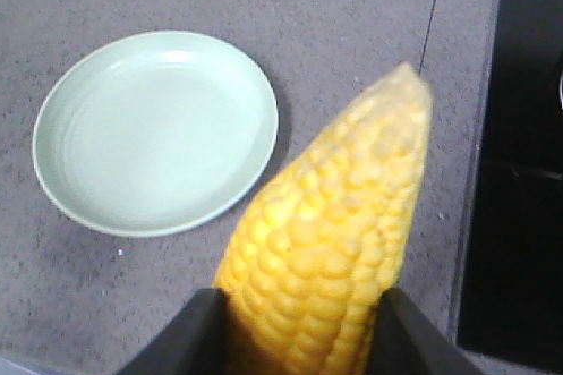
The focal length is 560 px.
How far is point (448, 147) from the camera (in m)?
0.467
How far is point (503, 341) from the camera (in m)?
0.388
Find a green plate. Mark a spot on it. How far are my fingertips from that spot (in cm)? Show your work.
Where the fingertips would meet: at (301, 330), depth ≈ 12.0 cm
Green plate: at (155, 128), depth ≈ 47.8 cm
Forward = object depth - fingertip depth = 47.8 - 12.0 = 35.8 cm
Right of the fingertips ≈ -12.3 cm
Down from the fingertips ≈ -8.3 cm
Straight-line distance = √(forward² + right² + down²) = √(35.8² + (-12.3)² + (-8.3)²) = 38.8 cm
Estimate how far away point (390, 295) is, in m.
0.111
